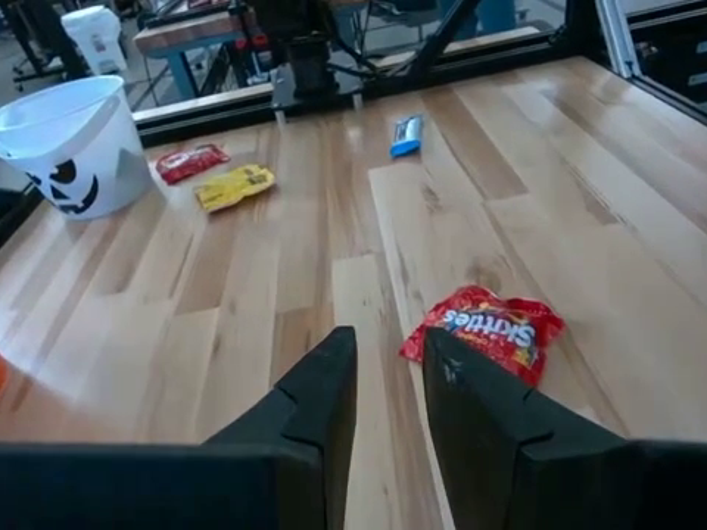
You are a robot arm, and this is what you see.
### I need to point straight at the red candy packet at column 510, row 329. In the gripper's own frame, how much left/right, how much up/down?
8.3 centimetres to the right, 7.3 centimetres down

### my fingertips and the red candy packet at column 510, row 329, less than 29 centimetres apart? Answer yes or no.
yes

